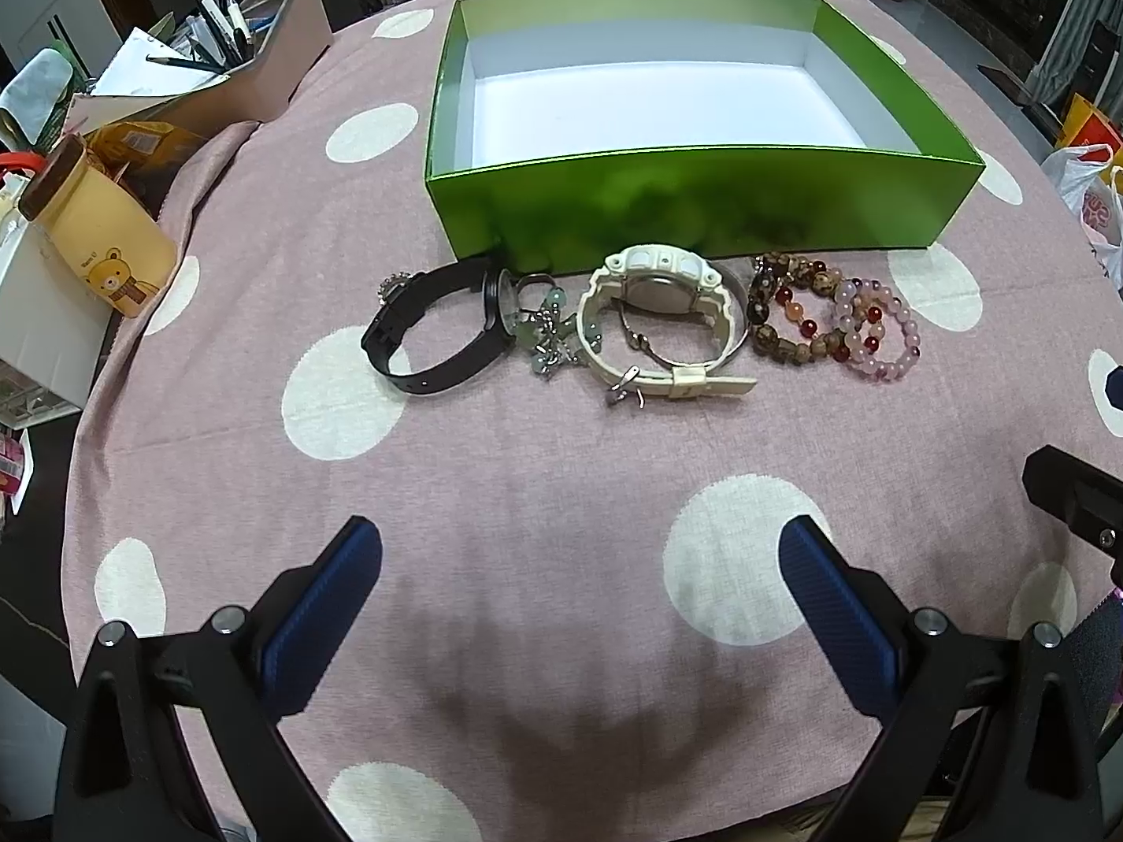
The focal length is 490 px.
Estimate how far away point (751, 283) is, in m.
0.225
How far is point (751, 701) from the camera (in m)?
0.148
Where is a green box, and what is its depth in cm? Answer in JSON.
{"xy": [716, 120], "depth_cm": 27.7}
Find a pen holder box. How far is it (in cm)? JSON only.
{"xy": [261, 89], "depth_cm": 29.2}
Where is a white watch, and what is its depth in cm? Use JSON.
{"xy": [654, 277], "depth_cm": 18.7}
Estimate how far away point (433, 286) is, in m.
0.216
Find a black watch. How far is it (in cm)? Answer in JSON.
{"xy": [405, 294], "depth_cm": 21.0}
